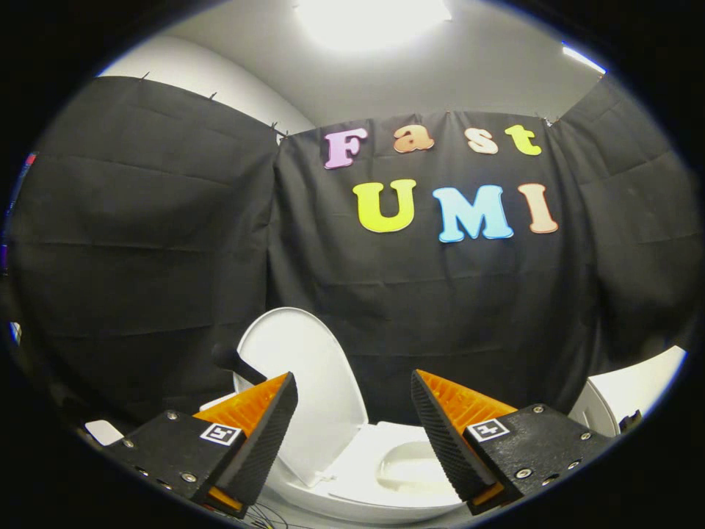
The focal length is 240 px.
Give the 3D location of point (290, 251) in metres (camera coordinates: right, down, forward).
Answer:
(-0.313, -0.076, 1.185)

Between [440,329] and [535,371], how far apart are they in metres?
0.59

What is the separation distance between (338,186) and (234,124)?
28.12 inches

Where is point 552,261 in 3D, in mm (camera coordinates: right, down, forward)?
(919, -30, 829)

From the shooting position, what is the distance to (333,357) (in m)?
0.53

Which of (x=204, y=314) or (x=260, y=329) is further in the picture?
(x=204, y=314)

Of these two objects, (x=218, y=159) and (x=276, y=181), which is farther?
(x=276, y=181)

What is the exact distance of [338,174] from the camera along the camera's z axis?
115.5 cm

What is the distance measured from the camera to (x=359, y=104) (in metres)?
1.49

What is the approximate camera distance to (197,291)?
0.85 m

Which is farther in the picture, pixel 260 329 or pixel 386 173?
pixel 386 173

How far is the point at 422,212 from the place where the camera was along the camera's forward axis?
1023 mm

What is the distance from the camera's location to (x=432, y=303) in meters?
0.98

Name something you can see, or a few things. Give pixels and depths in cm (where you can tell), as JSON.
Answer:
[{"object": "dark knob-like handle", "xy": [233, 360], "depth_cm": 28.1}, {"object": "white toilet", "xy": [387, 470]}, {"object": "white fixture", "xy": [637, 389]}]

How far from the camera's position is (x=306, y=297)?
3.771 feet

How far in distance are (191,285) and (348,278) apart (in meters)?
0.69

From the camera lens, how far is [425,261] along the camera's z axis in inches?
39.44

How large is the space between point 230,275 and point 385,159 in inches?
38.67
